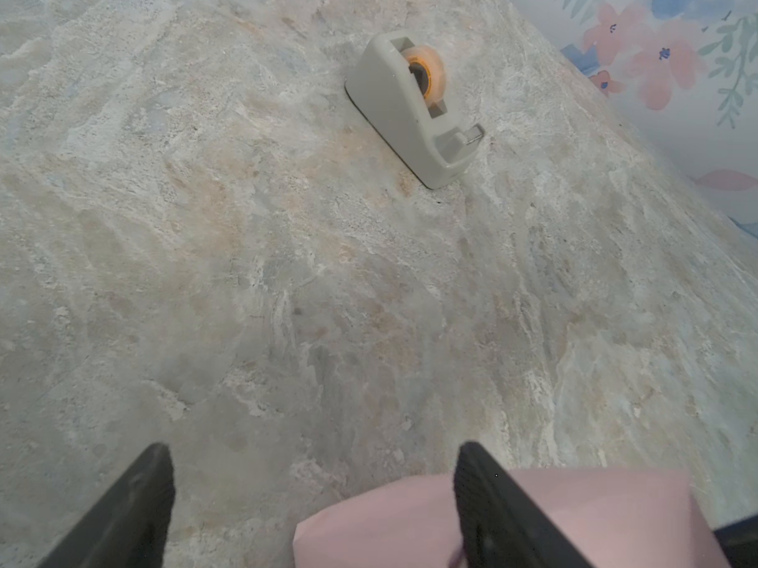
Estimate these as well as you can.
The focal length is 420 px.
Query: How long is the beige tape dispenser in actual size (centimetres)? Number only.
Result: 12.0
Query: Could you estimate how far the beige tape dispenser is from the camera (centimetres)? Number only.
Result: 32.2
